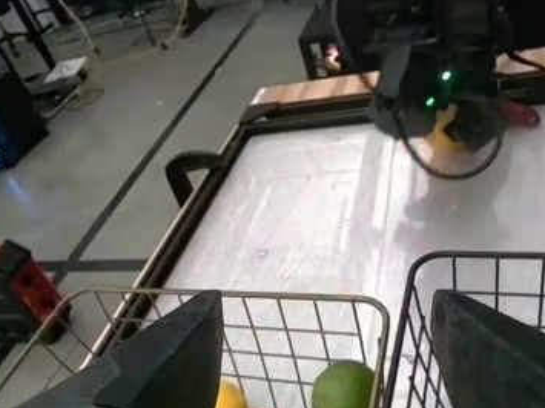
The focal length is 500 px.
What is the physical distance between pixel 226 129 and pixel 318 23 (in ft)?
2.760

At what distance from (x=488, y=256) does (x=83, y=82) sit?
15.104 feet

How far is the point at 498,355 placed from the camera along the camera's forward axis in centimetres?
7.7

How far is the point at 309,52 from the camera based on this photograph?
2369 mm

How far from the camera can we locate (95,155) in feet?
10.442

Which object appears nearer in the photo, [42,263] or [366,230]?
[366,230]

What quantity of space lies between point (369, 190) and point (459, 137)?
139 millimetres

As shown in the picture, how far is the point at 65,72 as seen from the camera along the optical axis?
4386mm

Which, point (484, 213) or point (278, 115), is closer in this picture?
point (484, 213)

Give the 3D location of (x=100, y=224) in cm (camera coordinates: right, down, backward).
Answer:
(-85.9, 10.6, -249.6)

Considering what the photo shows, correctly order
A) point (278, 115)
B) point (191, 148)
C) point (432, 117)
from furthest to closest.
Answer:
point (191, 148) → point (278, 115) → point (432, 117)

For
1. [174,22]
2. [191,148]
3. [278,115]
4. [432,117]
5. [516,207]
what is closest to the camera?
[432,117]

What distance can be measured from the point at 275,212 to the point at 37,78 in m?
4.422

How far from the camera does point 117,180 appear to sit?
2.825 meters

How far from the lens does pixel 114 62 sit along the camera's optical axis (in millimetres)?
4662

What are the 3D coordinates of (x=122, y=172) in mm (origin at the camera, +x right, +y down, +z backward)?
(-863, -178, -2883)

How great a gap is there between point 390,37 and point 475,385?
435 millimetres

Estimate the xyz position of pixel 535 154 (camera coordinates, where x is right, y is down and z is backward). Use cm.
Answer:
(32.3, -6.1, -60.6)

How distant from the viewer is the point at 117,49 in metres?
4.968

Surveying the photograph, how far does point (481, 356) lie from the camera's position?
82 mm

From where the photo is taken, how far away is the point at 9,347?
1.948 metres

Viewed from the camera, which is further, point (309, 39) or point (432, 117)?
point (309, 39)

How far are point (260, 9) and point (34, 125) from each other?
231.6 centimetres
